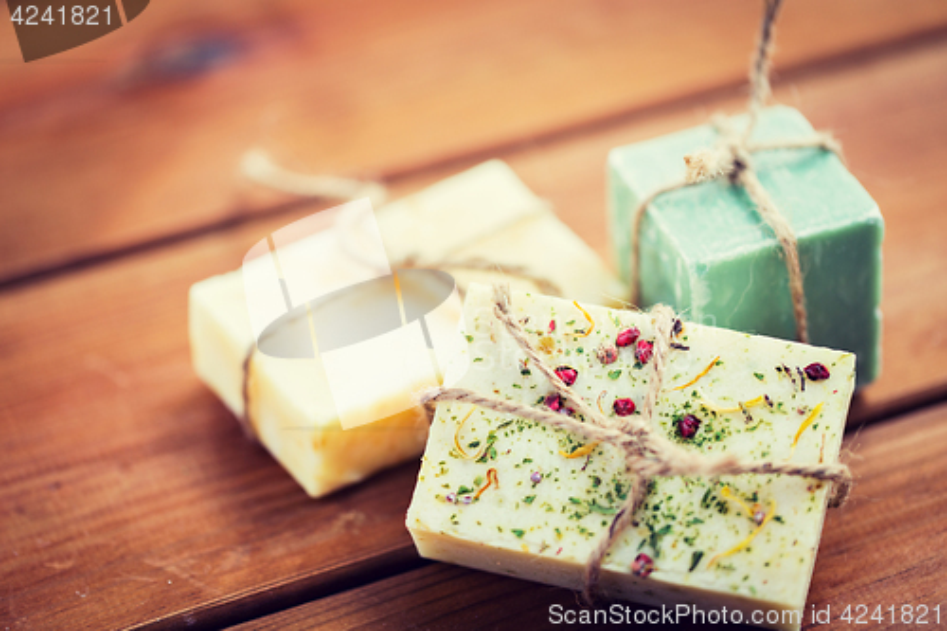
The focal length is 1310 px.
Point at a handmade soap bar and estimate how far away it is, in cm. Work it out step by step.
Pixel: (586, 484)
Edge pixels: (427, 450), (832, 461)
Span in pixels = √((832 − 427)² + (461 − 450)²) = 405 px
True span ≈ 7.8 cm
Depth = focal length × true span ÷ span in pixels = 1310 × 7.8 ÷ 405 = 25.2 cm
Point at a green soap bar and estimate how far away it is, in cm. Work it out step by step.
Pixel: (747, 251)
Edge pixels: (608, 177), (879, 292)
Span in pixels = √((879 − 608)² + (292 − 177)²) = 294 px
True span ≈ 6.2 cm
Depth = focal length × true span ÷ span in pixels = 1310 × 6.2 ÷ 294 = 27.6 cm
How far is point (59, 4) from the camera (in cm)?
32.7
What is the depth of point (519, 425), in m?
0.259
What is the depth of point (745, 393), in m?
0.256
